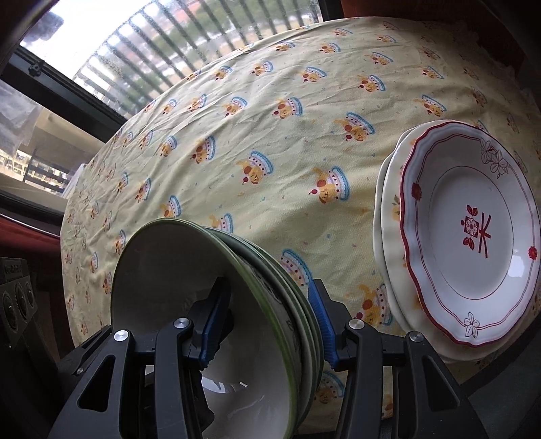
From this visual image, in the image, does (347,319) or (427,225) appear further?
(427,225)

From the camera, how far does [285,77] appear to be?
23.1 centimetres

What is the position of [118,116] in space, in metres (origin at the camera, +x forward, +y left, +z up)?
(0.487, 0.510, 0.391)

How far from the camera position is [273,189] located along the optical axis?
200 mm

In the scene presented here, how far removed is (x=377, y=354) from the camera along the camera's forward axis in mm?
58

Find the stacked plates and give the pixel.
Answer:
(473, 236)

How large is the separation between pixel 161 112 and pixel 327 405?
0.500 metres

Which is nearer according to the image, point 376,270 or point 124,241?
point 376,270

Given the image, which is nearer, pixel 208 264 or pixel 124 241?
pixel 208 264

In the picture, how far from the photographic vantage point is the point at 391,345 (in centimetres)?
6.5

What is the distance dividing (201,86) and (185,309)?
1.172 feet

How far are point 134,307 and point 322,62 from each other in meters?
0.359

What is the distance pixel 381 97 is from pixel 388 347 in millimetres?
255

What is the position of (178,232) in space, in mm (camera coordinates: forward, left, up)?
(97, 45, 0)

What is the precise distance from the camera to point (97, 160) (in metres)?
0.383

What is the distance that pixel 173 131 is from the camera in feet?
0.913

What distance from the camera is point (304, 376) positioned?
0.072 meters

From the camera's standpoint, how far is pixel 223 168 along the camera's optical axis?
0.227m
